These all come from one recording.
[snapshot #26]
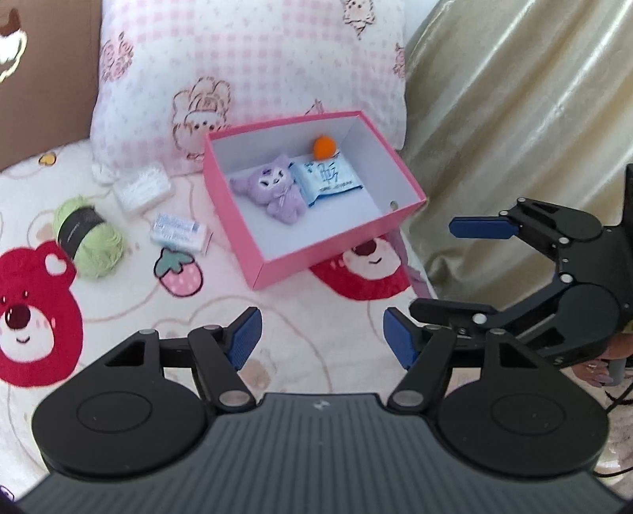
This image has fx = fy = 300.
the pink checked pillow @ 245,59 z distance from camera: 39.7 cm
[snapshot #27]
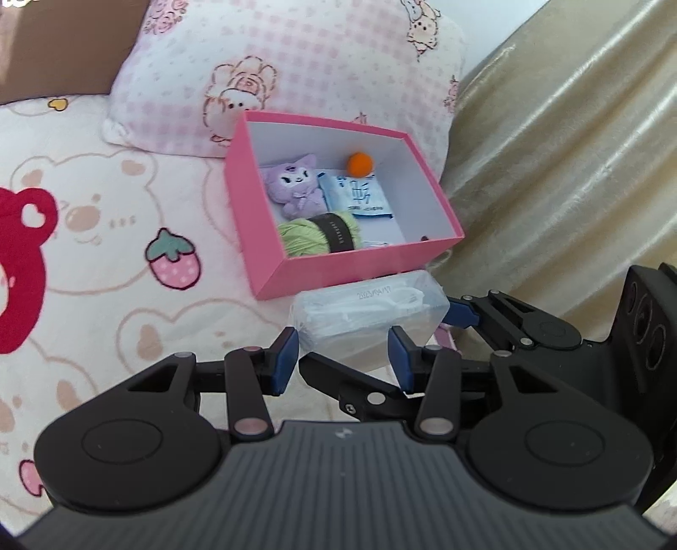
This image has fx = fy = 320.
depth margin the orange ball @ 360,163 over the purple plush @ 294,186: 6.9 cm
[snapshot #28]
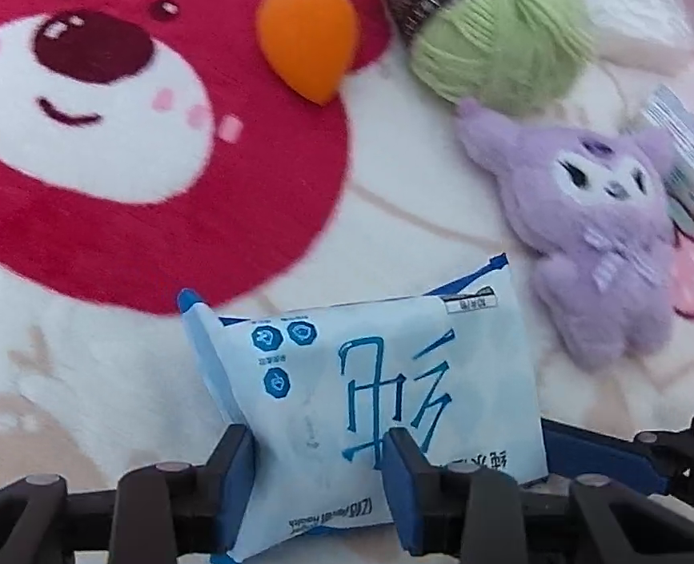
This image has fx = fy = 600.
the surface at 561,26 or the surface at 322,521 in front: the surface at 322,521
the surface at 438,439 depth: 17.4 cm
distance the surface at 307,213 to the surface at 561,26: 13.2 cm
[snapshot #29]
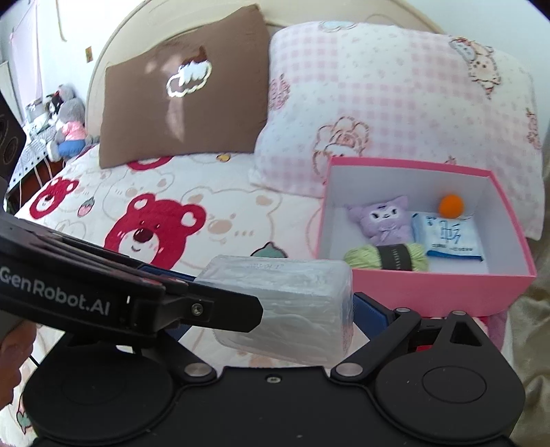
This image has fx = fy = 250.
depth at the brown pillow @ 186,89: 52.1 cm
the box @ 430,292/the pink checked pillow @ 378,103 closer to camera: the box
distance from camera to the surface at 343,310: 10.4 cm
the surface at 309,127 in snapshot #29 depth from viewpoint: 44.6 cm
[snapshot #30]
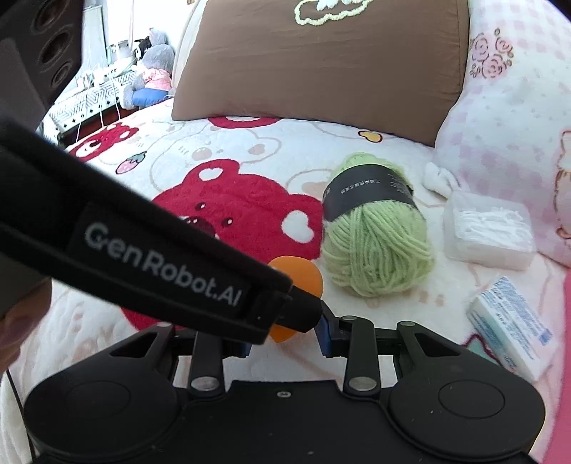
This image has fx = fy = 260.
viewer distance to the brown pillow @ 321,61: 34.2 cm
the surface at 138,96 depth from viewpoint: 95.0 cm
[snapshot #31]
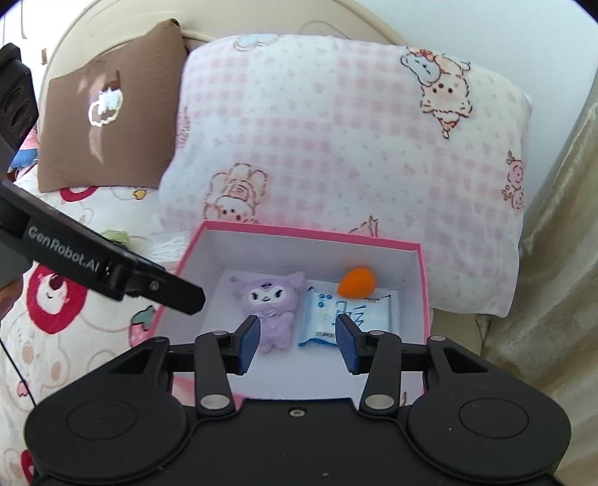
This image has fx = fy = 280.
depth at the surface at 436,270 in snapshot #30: 19.1 cm
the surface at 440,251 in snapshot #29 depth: 33.1 cm
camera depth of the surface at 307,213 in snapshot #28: 22.9 cm
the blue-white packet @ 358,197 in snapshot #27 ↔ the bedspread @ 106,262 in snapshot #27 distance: 37.1 cm
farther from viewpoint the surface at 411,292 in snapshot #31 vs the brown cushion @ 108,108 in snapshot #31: the brown cushion @ 108,108 in snapshot #31
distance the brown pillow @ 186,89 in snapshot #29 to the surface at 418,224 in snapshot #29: 58.0 cm
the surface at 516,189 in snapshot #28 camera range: 23.5 cm
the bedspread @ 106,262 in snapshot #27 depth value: 27.4 cm
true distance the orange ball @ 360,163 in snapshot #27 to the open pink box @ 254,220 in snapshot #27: 23.0 cm
